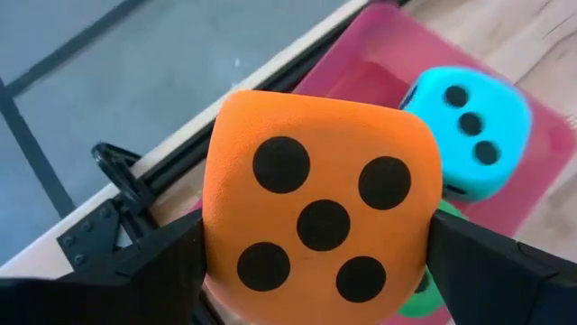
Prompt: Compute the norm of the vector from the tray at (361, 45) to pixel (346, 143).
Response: Roughly 22.8cm in a straight line.

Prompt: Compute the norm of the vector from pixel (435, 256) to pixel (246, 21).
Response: Roughly 133.1cm in a straight line.

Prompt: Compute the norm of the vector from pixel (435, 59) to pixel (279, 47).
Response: Roughly 104.1cm in a straight line.

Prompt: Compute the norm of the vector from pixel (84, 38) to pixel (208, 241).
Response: Roughly 161.3cm in a straight line.

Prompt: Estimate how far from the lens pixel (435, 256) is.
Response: 9.3cm.

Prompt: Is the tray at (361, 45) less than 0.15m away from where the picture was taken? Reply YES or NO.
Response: NO

